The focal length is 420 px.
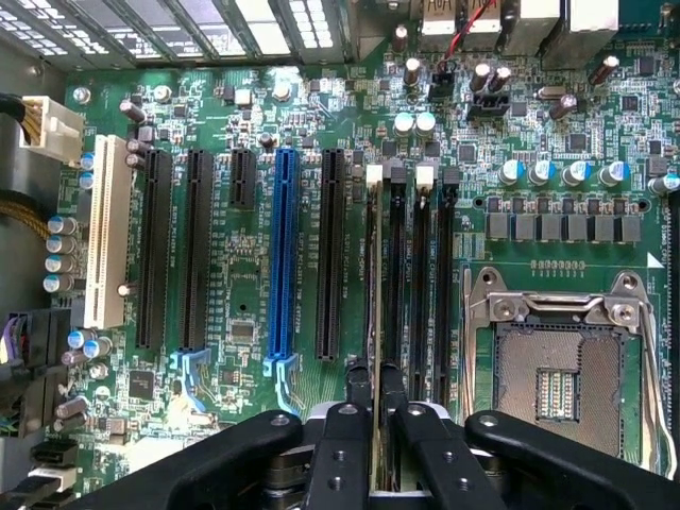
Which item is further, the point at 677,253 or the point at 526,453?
the point at 677,253

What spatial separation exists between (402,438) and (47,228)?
19.0 cm

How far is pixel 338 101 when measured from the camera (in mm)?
189

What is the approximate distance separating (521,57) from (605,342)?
0.411ft

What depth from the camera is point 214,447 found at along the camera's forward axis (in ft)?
0.29

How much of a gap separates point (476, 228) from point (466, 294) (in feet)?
0.09

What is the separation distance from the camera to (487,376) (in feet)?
0.57

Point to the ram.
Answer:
(374,266)

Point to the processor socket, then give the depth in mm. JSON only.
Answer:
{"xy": [558, 371], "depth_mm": 170}

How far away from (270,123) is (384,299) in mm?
95

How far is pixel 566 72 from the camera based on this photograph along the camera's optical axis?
7.01 inches

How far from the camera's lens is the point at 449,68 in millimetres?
165

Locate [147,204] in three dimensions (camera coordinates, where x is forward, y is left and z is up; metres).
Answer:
(0.185, 0.086, 0.025)

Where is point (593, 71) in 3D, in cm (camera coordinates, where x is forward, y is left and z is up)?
(17.4, -10.7, 7.9)

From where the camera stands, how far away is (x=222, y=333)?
18.9cm

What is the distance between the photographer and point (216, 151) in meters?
0.19

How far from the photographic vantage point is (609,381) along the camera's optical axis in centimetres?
16.7

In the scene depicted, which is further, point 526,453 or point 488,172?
point 488,172

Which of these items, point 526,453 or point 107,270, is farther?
point 107,270
